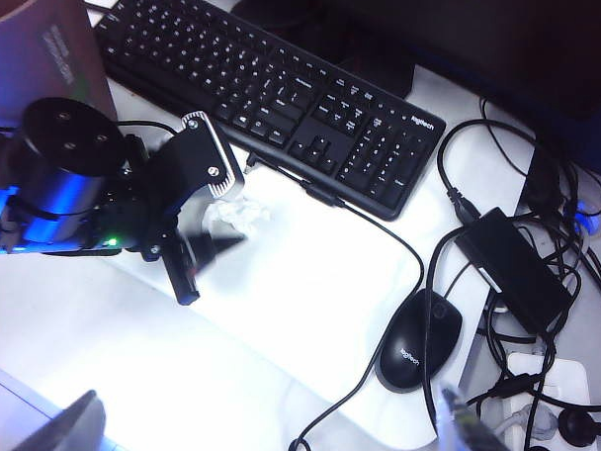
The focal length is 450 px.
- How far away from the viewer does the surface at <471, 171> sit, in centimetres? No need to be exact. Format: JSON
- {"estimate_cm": 56}
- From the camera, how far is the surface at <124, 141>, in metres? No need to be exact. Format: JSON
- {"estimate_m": 0.29}
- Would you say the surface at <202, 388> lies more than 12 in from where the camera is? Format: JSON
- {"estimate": true}
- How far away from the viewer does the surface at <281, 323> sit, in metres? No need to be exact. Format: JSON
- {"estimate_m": 0.46}
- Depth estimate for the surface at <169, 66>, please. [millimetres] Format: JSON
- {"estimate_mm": 551}
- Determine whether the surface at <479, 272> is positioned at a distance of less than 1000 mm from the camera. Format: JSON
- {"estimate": true}
